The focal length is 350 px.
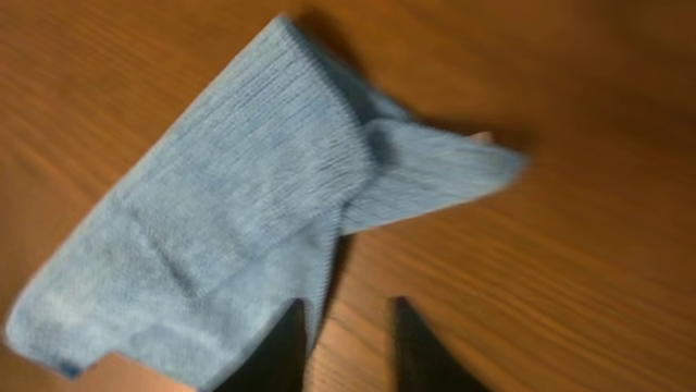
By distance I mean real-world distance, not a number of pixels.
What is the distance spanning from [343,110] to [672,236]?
0.179 metres

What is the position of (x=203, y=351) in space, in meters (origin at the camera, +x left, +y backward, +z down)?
(0.099, -0.248, 0.111)

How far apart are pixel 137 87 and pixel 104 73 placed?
0.029 metres

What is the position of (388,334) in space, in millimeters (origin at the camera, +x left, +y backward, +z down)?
(-27, -217, 86)

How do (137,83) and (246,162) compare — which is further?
(137,83)

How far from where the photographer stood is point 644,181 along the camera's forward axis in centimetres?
17.7

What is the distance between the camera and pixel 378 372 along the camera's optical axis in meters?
0.220

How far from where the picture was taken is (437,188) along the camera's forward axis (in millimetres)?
193

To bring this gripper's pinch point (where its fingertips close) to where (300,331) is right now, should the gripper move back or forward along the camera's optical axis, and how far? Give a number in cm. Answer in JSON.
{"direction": "back", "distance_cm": 1.9}

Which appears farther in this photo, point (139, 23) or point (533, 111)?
point (139, 23)

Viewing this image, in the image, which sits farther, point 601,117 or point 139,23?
point 139,23

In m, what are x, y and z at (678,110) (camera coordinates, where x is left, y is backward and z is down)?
(-0.163, -0.171, -0.041)

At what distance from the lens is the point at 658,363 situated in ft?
0.602

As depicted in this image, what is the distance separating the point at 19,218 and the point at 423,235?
31.5 centimetres

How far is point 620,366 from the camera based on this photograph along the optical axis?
0.188 metres

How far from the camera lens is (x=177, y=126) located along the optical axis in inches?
8.30

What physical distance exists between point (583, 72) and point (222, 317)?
10.23 inches

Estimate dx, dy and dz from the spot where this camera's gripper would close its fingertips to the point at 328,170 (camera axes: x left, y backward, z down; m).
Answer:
(0.008, -0.099, -0.048)

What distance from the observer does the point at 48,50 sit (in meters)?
0.257

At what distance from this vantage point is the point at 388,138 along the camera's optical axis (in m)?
0.196

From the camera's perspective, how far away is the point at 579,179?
0.604 feet

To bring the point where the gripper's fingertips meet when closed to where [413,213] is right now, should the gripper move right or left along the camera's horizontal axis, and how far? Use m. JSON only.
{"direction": "right", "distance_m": 0.040}

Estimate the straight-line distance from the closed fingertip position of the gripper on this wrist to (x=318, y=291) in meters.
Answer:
0.130

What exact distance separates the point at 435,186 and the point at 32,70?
0.305 meters
